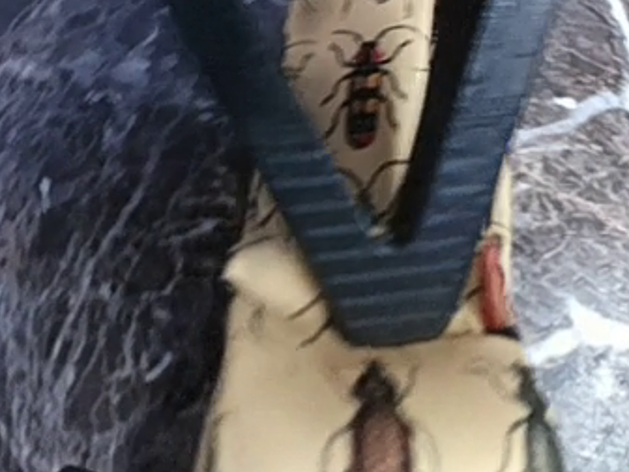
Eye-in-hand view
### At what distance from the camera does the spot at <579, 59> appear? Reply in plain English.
Depth: 0.156 metres.

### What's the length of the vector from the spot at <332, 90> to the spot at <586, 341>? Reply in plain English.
Just about 0.075 metres.

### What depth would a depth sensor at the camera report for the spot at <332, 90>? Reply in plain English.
I'd estimate 0.136 metres.

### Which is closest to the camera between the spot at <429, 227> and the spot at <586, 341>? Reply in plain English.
The spot at <429, 227>, by the look of it.

